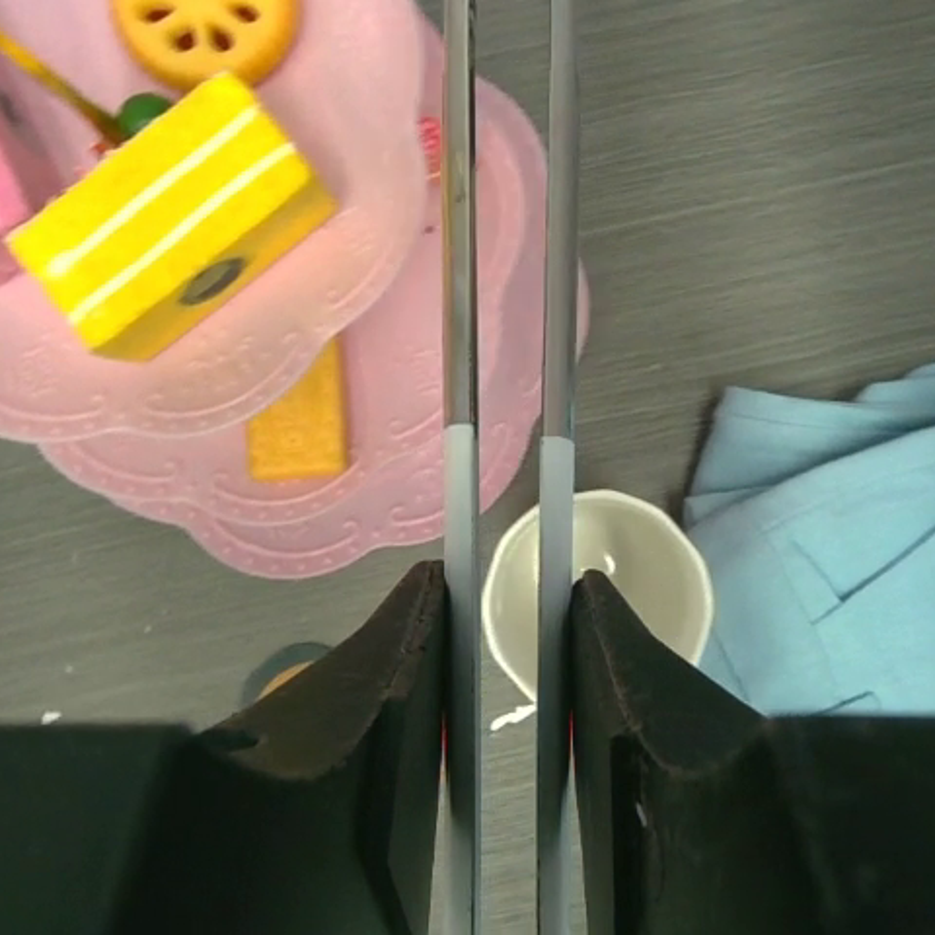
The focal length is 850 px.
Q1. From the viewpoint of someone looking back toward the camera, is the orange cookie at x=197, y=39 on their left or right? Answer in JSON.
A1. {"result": "right"}

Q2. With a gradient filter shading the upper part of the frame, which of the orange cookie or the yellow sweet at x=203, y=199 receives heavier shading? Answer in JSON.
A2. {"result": "the orange cookie"}

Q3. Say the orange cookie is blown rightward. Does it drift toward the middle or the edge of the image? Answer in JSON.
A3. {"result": "the middle"}

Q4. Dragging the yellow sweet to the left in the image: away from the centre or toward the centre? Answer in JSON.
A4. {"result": "away from the centre"}

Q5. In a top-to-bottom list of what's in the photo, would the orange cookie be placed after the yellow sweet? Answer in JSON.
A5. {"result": "no"}

